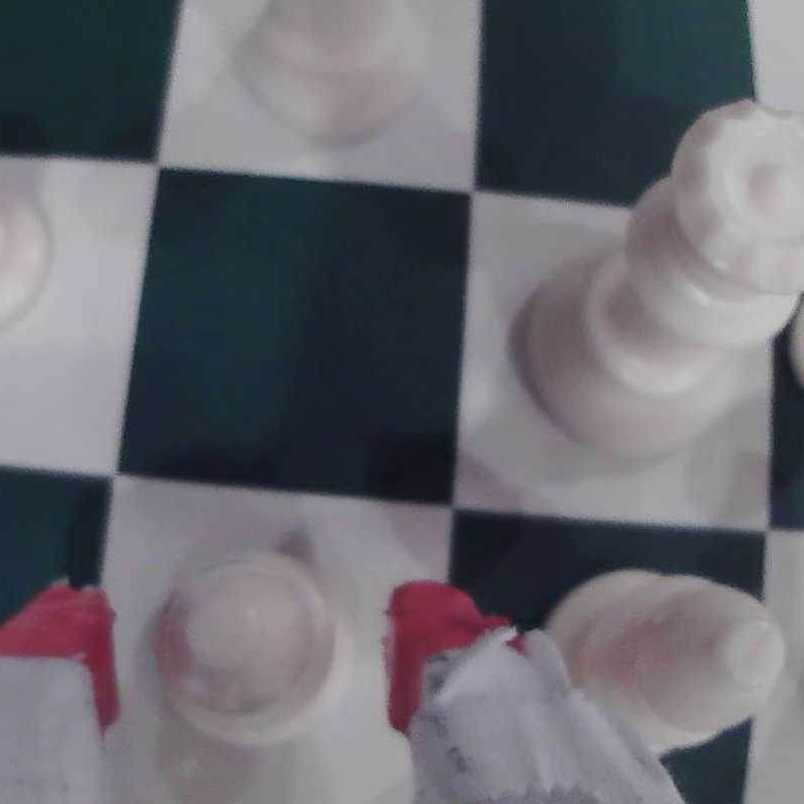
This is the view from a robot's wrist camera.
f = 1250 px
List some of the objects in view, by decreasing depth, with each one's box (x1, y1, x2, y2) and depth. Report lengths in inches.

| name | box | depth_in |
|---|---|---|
| white chess pawn | [157, 552, 347, 746] | 4.7 |
| white chess pawn | [546, 569, 785, 754] | 3.7 |

